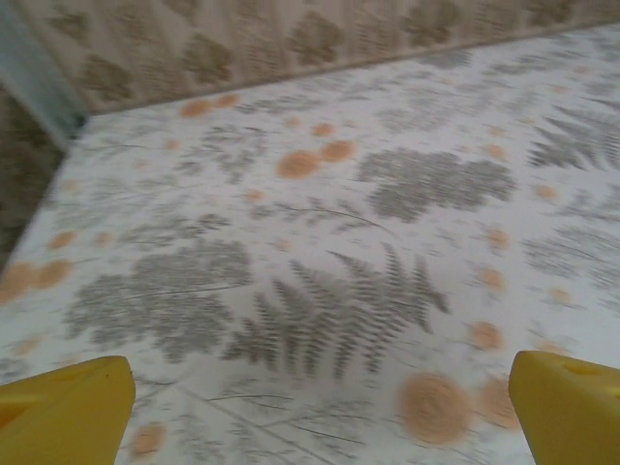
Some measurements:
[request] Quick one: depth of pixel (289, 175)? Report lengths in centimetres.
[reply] 35.9 centimetres.
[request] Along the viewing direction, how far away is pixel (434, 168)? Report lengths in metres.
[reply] 0.333 metres.
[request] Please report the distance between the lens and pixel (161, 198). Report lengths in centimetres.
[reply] 37.2 centimetres.
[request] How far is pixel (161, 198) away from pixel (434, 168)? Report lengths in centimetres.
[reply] 26.1 centimetres.
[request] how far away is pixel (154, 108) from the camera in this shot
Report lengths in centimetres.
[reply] 48.0 centimetres.
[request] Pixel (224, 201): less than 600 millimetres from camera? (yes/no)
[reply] Yes.
